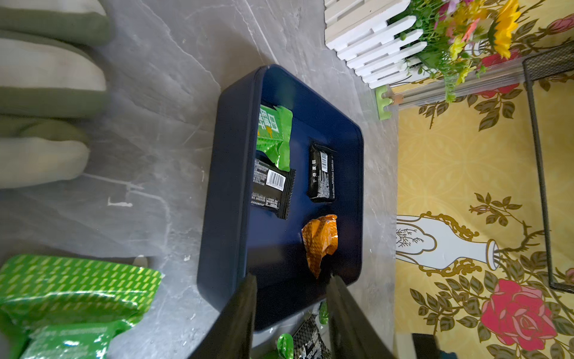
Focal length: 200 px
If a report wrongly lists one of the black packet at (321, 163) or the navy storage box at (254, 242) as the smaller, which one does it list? the navy storage box
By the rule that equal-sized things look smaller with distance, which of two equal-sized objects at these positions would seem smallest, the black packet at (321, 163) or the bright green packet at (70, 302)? the black packet
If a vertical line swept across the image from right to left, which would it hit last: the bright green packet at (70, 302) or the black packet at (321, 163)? the bright green packet
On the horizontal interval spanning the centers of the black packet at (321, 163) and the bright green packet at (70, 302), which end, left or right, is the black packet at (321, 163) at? right
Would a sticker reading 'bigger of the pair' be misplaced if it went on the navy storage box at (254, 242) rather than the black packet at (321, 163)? no
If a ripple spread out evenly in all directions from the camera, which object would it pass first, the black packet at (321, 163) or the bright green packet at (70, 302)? the bright green packet
